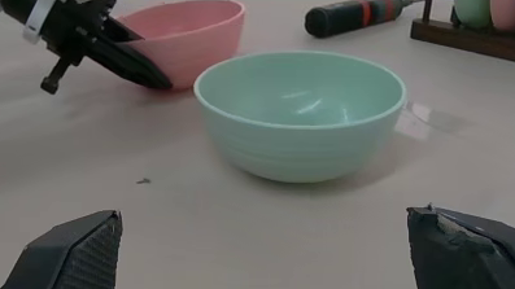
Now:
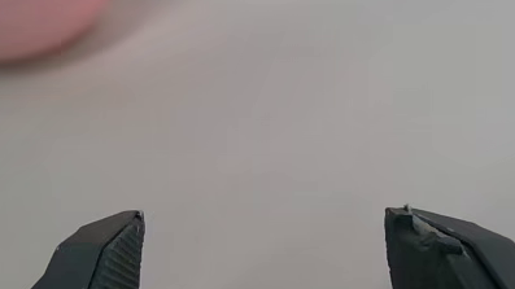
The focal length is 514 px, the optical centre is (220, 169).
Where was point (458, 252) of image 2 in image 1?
on the gripper
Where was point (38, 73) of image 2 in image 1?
hidden
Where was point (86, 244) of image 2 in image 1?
on the gripper
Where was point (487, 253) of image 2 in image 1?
on the gripper
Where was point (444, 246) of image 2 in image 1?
on the gripper
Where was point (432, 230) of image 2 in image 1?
on the gripper
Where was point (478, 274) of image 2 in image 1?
on the gripper
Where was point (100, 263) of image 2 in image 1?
on the gripper
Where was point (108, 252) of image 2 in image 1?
on the gripper
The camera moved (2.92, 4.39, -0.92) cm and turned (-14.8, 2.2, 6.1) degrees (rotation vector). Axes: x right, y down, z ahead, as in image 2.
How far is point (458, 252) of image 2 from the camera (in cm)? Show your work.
Same point in image 1: it moves with the camera, so can't triangulate
Depth by eye ≈ 7.4 cm
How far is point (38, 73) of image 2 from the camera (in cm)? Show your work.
Same point in image 1: hidden, so can't triangulate
Depth by eye ≈ 26.4 cm
